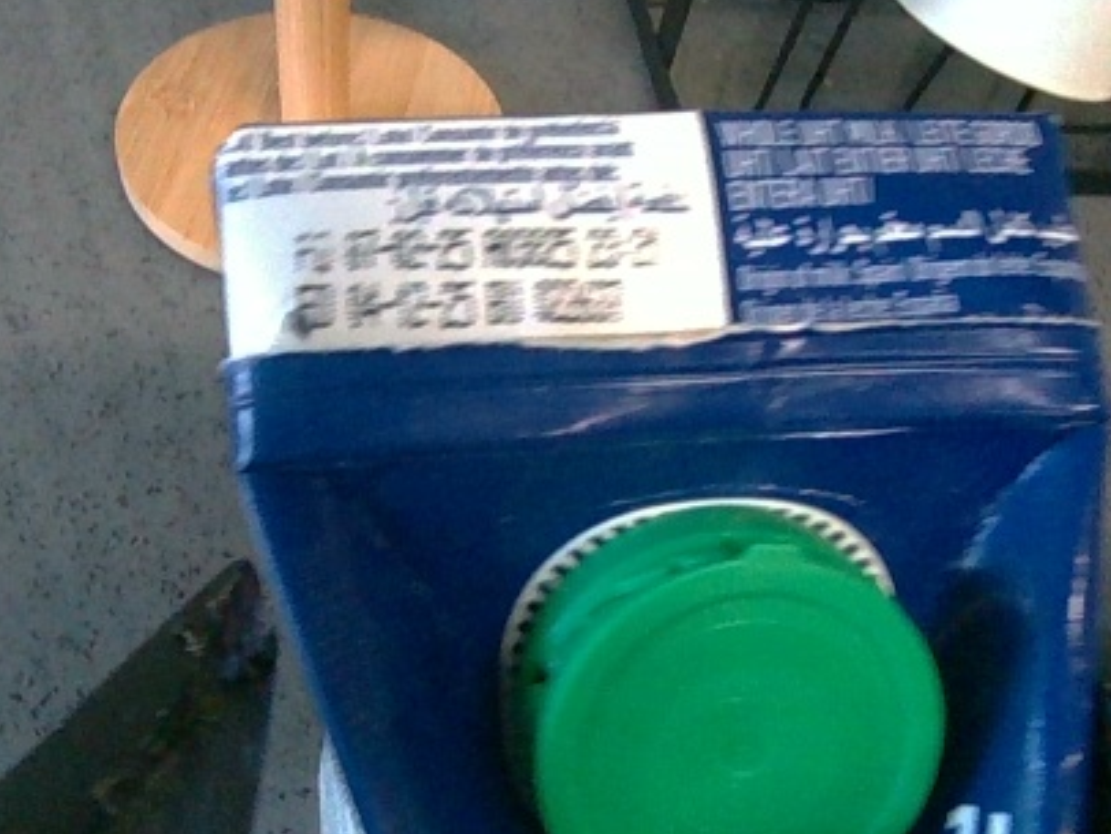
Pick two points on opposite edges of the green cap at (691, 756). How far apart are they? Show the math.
Actual span ≈ 2.7 cm
Opposite edges: (539, 815), (932, 663)
Apparent span = √((932 - 539)² + (815 - 663)²) = 421 px
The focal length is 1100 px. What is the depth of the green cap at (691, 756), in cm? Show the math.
Distance from the camera = focal length × actual span / apparent span = 1100 × 2.7 / 421 = 7.1 cm
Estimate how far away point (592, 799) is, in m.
0.070
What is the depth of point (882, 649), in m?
0.069
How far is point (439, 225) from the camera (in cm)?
7.4
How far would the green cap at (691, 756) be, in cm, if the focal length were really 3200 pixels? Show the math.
Distance from the camera = focal length × actual span / apparent span = 3200 × 2.7 / 421 = 20.5 cm
